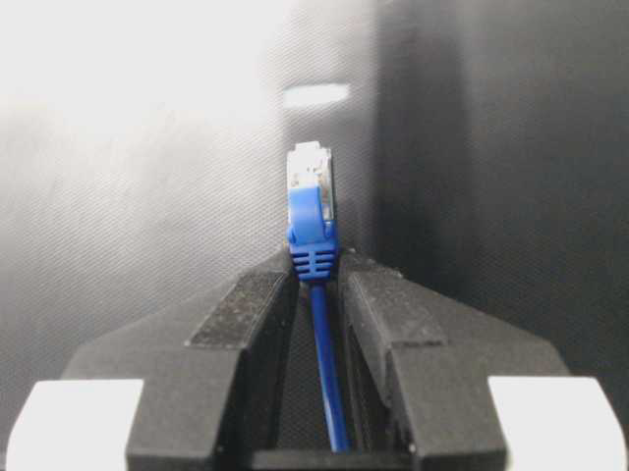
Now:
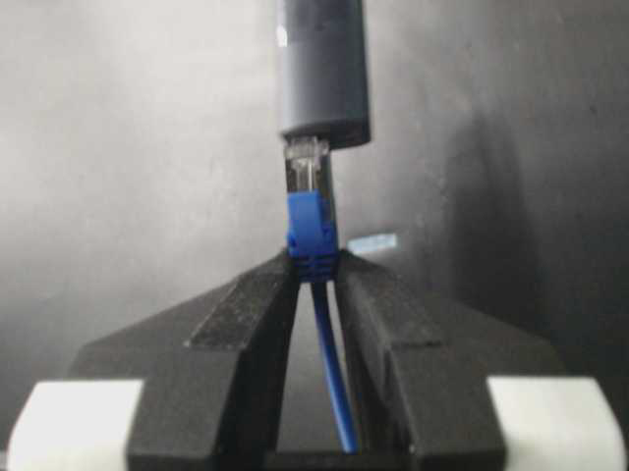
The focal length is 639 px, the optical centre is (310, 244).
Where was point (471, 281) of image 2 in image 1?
[448, 137]
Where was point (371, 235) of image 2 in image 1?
[329, 76]
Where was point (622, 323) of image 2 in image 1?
[625, 194]
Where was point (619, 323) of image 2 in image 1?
[622, 194]
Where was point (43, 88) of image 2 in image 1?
out of view
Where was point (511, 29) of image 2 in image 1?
out of view
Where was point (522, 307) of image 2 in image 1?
[507, 171]
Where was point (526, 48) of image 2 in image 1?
out of view
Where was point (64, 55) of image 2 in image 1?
out of view
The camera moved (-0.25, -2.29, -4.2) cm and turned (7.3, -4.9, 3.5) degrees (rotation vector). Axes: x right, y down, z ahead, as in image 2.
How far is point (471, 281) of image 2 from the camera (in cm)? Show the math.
In image 1: (448, 137)
Lens distortion: small
Corrected for the turn = (448, 137) rotated by (-7.3, 4.9, -3.5) degrees = (500, 208)
Shift in y = 208 − 281 = -73 px
Pixels from centre = 208 − 244 = -36 px
Depth = (focal length × move down − pixels from centre × move ahead) / shift = (639 × (-2.29) − (-36) × (-4.2)) / (-73) = (-1463.31 − 151.2) / (-73) = -1614.51 / (-73) = 22.1 cm
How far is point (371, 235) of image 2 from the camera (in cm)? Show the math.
In image 1: (329, 76)
Lens distortion: small
Corrected for the turn = (329, 76) rotated by (-7.3, 4.9, -3.5) degrees = (375, 158)
Shift in y = 158 − 235 = -77 px
Pixels from centre = 158 − 244 = -86 px
Depth = (focal length × move down − pixels from centre × move ahead) / shift = (639 × (-2.29) − (-86) × (-4.2)) / (-77) = (-1463.31 − 361.2) / (-77) = -1824.51 / (-77) = 23.7 cm
